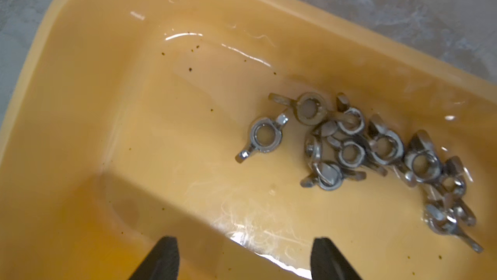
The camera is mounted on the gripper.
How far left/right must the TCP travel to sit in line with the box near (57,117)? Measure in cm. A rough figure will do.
left 10 cm
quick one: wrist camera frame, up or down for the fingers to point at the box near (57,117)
up
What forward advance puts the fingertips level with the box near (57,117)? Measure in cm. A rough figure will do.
5 cm
